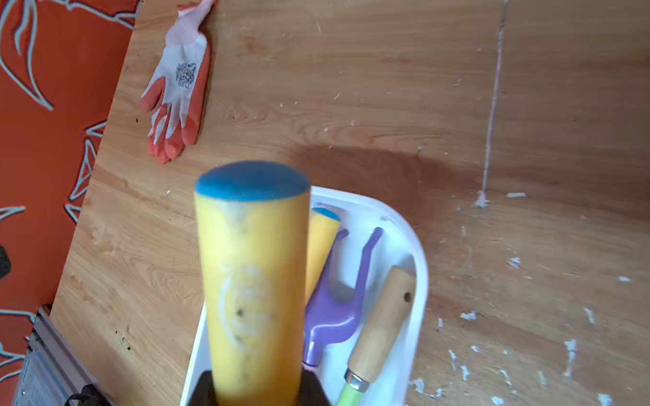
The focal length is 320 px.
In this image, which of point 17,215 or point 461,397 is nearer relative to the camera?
point 461,397

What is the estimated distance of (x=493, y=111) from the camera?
264 millimetres

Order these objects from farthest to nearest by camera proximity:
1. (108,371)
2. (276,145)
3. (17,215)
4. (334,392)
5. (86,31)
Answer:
(86,31), (17,215), (108,371), (276,145), (334,392)

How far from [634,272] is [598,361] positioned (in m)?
0.05

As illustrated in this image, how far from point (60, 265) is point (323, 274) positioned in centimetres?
55.5

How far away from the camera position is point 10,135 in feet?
1.37

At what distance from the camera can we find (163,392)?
34.4 centimetres

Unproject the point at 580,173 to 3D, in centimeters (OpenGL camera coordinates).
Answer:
(15.8, 1.7, -23.8)

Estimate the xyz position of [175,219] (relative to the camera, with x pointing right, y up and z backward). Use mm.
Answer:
(-194, -20, -385)

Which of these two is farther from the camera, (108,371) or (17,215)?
(17,215)

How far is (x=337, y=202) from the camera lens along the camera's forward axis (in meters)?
0.24

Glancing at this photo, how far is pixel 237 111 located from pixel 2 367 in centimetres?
60.0

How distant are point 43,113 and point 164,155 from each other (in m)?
0.26

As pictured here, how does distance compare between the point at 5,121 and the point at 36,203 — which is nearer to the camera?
the point at 5,121

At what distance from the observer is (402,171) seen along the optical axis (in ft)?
0.93

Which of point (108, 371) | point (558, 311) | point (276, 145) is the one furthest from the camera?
point (108, 371)

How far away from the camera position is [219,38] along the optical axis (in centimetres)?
40.9

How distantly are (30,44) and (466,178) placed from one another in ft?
2.00

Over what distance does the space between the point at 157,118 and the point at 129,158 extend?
0.10 metres

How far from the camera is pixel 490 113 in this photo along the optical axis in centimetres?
26.5

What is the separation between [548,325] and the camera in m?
0.23

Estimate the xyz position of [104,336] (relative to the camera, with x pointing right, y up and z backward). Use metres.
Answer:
(-0.314, -0.179, -0.405)

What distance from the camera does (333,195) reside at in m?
0.23
